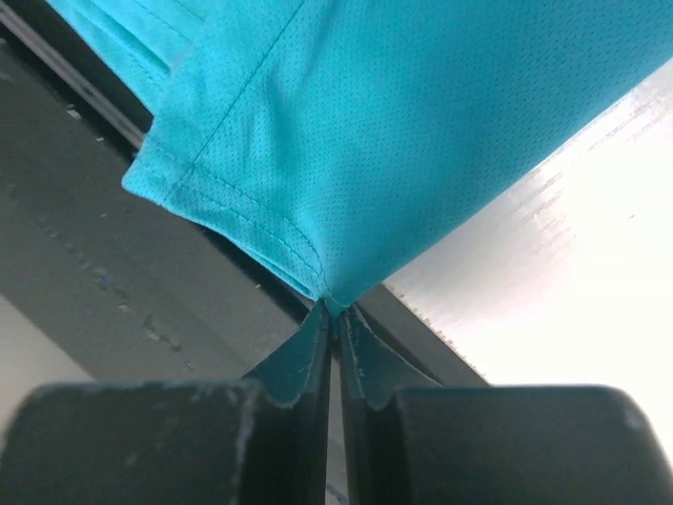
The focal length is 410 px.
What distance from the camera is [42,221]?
0.614 ft

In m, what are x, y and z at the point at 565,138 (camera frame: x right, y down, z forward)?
(0.062, -0.033, 0.111)

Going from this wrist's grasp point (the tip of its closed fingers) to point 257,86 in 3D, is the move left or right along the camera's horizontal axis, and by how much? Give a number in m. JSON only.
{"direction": "left", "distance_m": 0.025}

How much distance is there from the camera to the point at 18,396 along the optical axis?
258mm

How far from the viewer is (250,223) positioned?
14.2 centimetres

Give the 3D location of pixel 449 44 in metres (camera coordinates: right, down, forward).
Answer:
(0.029, -0.057, 0.106)

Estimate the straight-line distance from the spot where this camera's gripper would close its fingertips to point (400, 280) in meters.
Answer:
0.025

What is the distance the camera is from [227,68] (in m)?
0.123

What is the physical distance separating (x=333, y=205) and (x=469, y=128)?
47mm

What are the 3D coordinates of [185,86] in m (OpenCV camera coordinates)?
(-0.050, -0.055, 0.128)

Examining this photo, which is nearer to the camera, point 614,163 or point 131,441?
point 131,441

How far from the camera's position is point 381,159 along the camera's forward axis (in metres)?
0.123

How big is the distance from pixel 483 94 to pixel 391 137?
0.090 feet

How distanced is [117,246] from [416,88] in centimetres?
14.7

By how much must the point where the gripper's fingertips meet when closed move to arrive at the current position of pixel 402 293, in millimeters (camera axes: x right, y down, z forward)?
(24, -5, 3)

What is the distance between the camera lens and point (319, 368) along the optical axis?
8.7 cm

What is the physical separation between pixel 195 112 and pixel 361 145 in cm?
5.5

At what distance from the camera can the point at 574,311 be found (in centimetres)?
13.5

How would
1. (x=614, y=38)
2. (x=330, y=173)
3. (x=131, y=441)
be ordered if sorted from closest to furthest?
(x=131, y=441), (x=614, y=38), (x=330, y=173)

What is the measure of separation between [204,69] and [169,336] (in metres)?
0.124

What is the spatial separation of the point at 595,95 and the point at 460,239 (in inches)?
2.16

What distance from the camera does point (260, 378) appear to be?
0.253 ft

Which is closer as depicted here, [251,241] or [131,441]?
[131,441]

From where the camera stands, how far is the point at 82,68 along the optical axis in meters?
0.161

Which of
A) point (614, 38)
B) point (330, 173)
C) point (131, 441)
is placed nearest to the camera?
point (131, 441)

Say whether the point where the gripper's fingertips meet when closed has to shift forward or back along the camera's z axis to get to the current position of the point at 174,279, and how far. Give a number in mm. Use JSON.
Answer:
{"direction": "forward", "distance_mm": 31}
